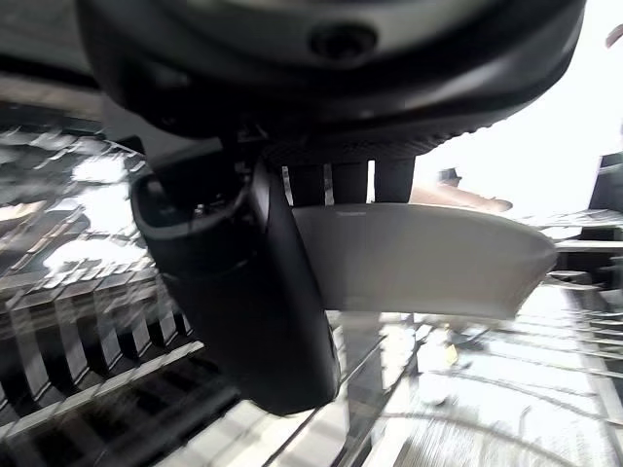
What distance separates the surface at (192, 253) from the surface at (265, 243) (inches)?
About 0.6 in.

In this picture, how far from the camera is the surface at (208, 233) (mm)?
I'd say 63 mm.

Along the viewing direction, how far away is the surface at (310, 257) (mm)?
It's 99 mm away.

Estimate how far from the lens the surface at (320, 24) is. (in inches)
Roughly 1.7 in.

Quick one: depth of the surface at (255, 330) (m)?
I'd say 0.081 m.

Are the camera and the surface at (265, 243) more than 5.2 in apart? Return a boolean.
False

